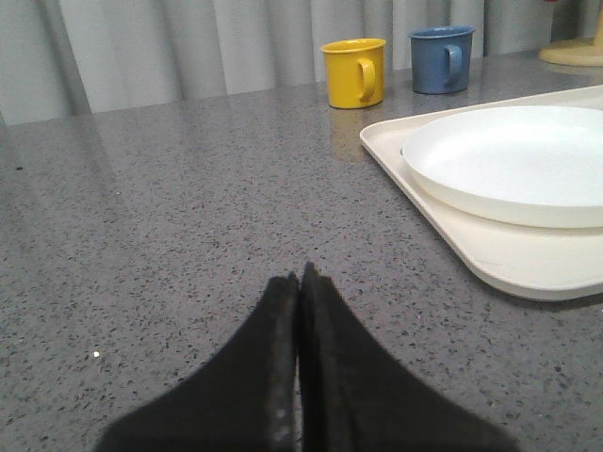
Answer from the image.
depth at the spot at [183, 97]: 27.8 inches
real distance the spot at [379, 289] to the spot at [314, 157]: 8.0 inches
distance camera to the spot at [412, 198]: 11.9 inches
farther from lens, the spot at [379, 289] or the spot at [496, 97]: the spot at [496, 97]
